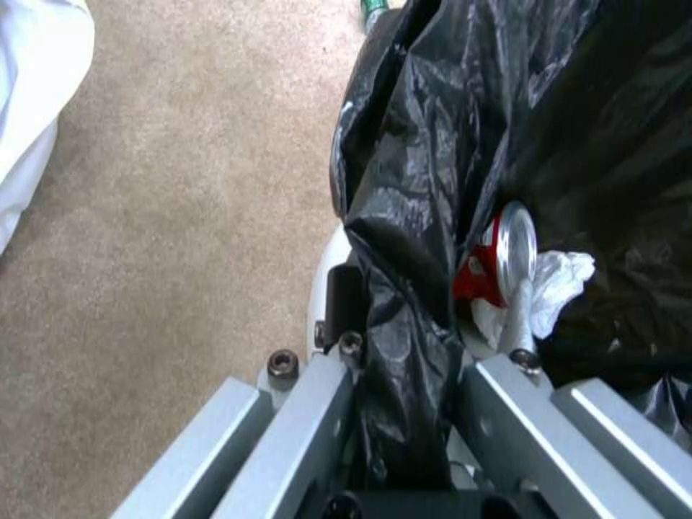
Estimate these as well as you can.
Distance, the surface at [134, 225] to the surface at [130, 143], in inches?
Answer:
Approx. 4.0 in
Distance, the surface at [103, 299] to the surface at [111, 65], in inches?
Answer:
Approx. 11.4 in
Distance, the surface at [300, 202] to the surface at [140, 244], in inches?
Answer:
Approx. 8.8 in
